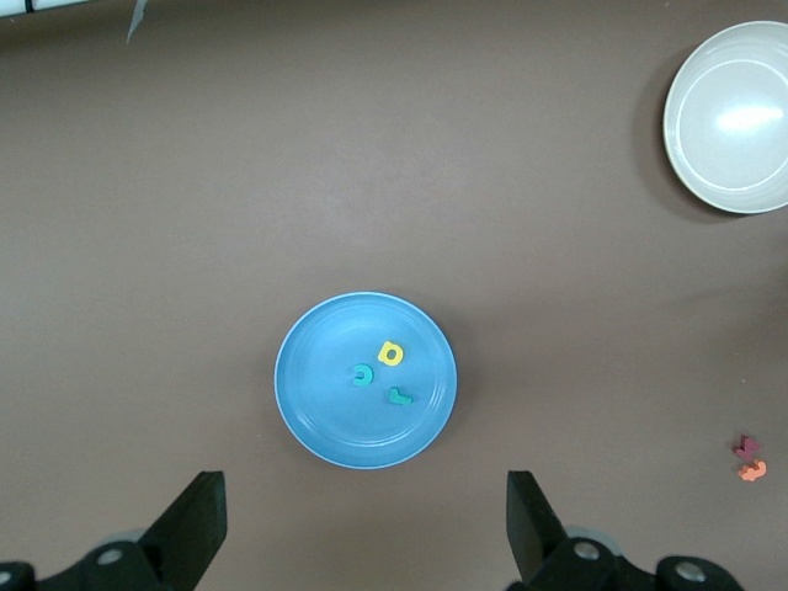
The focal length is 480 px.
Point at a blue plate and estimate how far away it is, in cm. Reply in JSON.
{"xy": [371, 425], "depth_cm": 53.9}
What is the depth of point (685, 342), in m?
0.553
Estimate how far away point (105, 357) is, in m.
0.528
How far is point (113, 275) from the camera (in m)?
0.519
